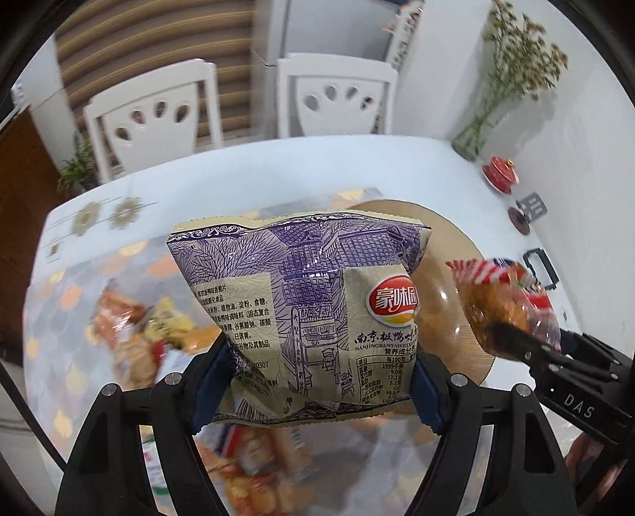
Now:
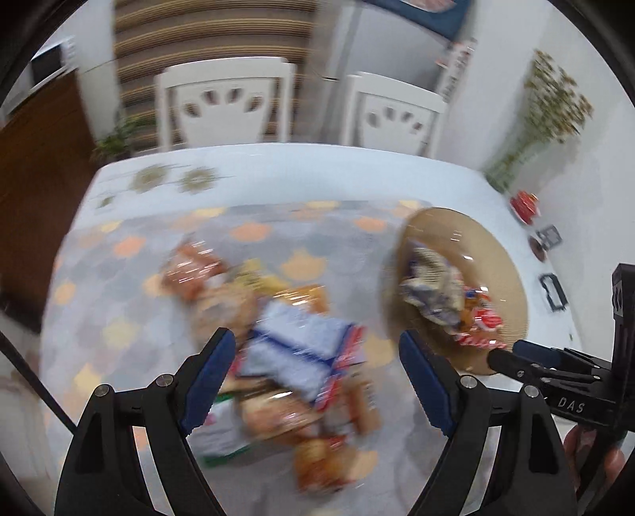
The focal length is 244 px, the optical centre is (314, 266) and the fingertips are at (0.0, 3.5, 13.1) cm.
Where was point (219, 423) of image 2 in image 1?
[155, 460]
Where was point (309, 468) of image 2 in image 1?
[239, 503]
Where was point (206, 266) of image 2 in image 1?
[123, 314]
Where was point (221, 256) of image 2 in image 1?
[138, 299]
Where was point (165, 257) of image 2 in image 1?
[96, 305]
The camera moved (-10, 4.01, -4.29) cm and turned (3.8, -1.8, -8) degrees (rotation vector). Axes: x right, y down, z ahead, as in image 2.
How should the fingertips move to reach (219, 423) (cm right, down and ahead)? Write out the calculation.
In image 1: (155, 460)
Lens distortion: too large to triangulate
Depth by eye ≈ 20.8 cm
Right of the camera ≈ -10.2 cm
Down from the camera ≈ 16.8 cm
From the fingertips = (right, down, depth) - fingertips = (-10.2, 16.8, 20.8) - (0.0, 3.5, 13.1) = (-10.2, 13.3, 7.7) cm
Is that point where the fingertips would close? no
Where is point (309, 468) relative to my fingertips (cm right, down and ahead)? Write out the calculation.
In image 1: (239, 503)
Lens distortion: too large to triangulate
Depth by eye ≈ 18.2 cm
Right of the camera ≈ -0.5 cm
Down from the camera ≈ 20.2 cm
From the fingertips = (right, down, depth) - fingertips = (-0.5, 20.2, 18.2) - (0.0, 3.5, 13.1) = (-0.5, 16.7, 5.1) cm
Is that point where the fingertips would close? no
